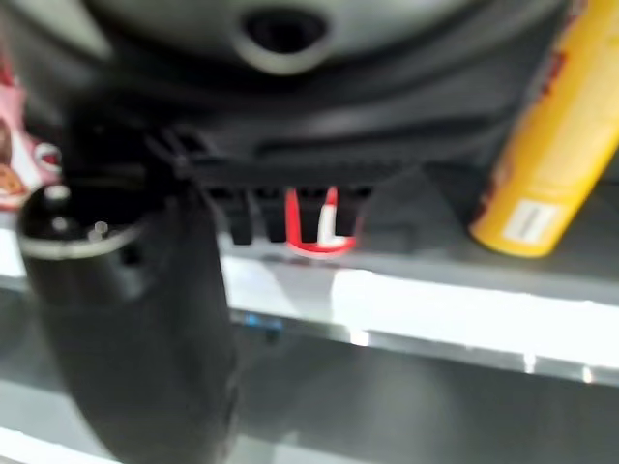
Please determine how far apart the surface at column 595, row 39 and the surface at column 95, row 128 are. A rough figure will do. Spell it out.
Answer: Nine inches
Please determine how far apart the surface at column 228, row 399 and the surface at column 334, row 111 are. A rough figure will do. Spell it out.
Answer: Three inches
Please determine how far apart the surface at column 607, row 144 and the surface at column 571, row 76 are. A rough figure will do. Spell it out.
Answer: Two inches
which is deeper the surface at column 95, row 128 or the surface at column 571, row 76
Answer: The surface at column 571, row 76
Find the distance between the surface at column 228, row 399 and the camera. A rough figure will do. Spell it out.
Answer: Three inches
Please tell me whether the surface at column 595, row 39 or the surface at column 334, row 111 is farther from the camera.
Answer: The surface at column 595, row 39
